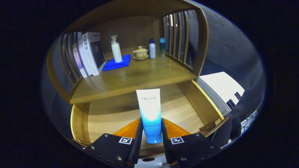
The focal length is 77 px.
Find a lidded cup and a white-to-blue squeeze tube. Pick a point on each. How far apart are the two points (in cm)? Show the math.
Lidded cup: at (140, 53), depth: about 35.7 cm
White-to-blue squeeze tube: at (150, 112), depth: about 12.4 cm
Difference in the image plane: about 25.5 cm
Depth difference = 35.7 - 12.4 = 23.3 cm
Total distance = sqrt(difference in the image plane^2 + depth difference^2) = sqrt(25.5^2 + 23.3^2) = 34.5 cm
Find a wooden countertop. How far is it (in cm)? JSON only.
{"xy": [140, 77], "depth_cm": 27.3}
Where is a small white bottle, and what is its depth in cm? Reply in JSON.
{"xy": [152, 49], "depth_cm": 35.7}
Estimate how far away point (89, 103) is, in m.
0.294
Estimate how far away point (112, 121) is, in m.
0.247
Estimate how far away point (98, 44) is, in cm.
27.8
